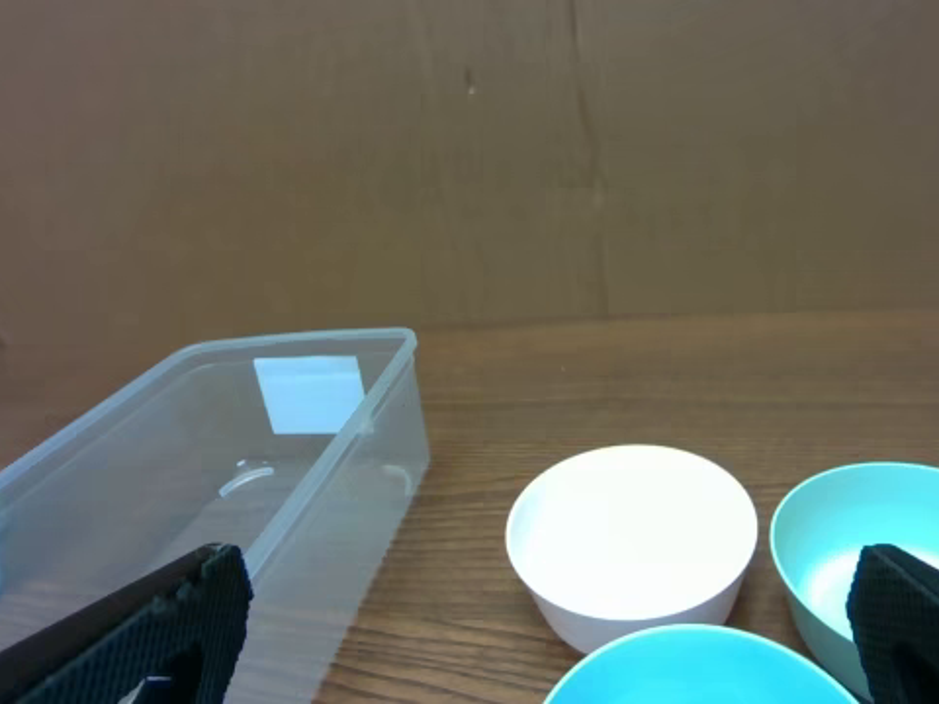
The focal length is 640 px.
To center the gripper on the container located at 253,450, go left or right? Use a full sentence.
For alignment with the container located at 253,450, the direction of travel is left.
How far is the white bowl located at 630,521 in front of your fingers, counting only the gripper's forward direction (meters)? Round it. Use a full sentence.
The fingertips would draw level with the white bowl located at 630,521 after a forward move of 0.21 meters.
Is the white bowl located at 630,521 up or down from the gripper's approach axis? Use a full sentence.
In the gripper frame, pointing straight at the white bowl located at 630,521 requires the gripper to move down.
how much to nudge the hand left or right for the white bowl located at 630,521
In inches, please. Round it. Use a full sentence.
The left/right gap between the gripper fingers and the white bowl located at 630,521 measures 2 inches to the right.
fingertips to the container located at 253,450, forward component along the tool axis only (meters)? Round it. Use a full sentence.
The along-axis distance from the fingertips to the container located at 253,450 works out to 0.33 meters.
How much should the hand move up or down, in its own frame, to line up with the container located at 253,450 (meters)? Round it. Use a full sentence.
For the arm to point straight at the container located at 253,450, its up/down shift in the gripper's frame is 0.20 meters down.
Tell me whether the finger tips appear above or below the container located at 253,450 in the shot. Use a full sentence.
The finger tips appear below the container located at 253,450 in the shot.
